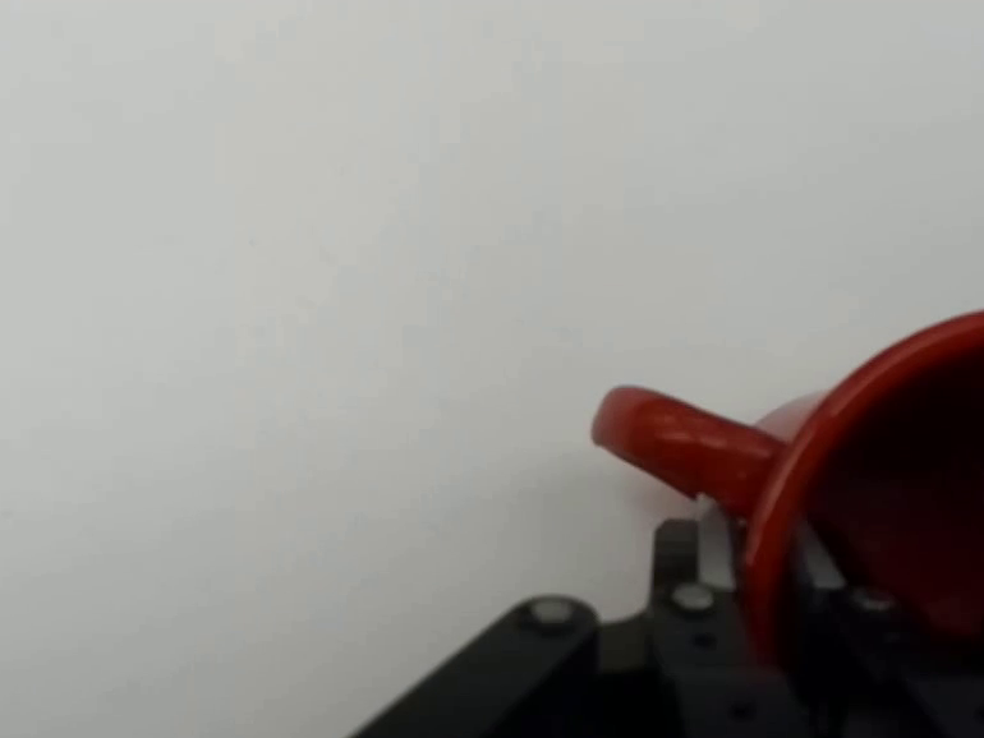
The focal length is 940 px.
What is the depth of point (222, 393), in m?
0.220
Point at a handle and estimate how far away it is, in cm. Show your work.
Location: (707, 455)
Edges: (666, 482), (699, 408)
Apparent size = √((699 - 666)² + (482 - 408)²) = 81 px
True size ≈ 1.5 cm
Depth = focal length × true size / apparent size = 940 × 1.5 / 81 = 17.4 cm
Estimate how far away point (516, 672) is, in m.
0.110
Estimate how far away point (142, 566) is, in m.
0.216
